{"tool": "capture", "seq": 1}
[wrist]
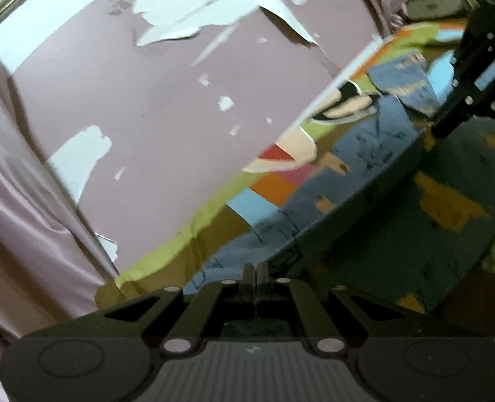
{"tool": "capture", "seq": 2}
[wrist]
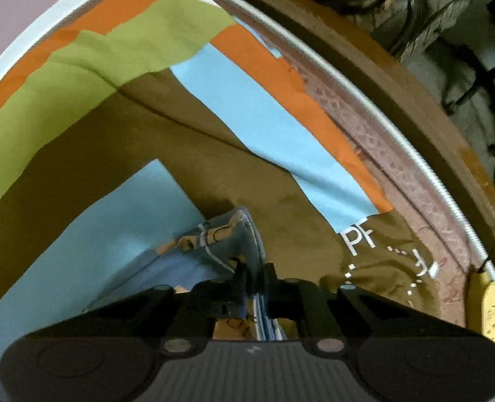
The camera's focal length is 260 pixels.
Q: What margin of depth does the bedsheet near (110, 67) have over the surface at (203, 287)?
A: 7.6 cm
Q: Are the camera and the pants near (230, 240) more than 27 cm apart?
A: nope
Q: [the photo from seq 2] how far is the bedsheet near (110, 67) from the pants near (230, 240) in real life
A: 17.2 cm
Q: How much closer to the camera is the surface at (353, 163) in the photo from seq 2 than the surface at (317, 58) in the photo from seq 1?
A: 33.7 cm
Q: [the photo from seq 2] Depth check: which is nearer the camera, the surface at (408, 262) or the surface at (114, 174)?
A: the surface at (114, 174)
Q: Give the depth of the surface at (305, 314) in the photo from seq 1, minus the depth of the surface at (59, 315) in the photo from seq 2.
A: -7.5 cm
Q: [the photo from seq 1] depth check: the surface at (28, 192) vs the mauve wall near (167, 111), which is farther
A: the mauve wall near (167, 111)
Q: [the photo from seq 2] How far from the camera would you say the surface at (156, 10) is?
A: 18.4 cm
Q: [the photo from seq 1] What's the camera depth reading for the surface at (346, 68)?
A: 58.6 cm
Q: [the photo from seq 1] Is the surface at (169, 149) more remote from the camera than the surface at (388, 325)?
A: yep
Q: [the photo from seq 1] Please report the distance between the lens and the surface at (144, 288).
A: 34.0 cm
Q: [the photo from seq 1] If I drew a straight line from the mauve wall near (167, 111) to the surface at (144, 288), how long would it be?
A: 28.7 cm
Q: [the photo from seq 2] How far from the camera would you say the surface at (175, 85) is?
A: 18.5 cm
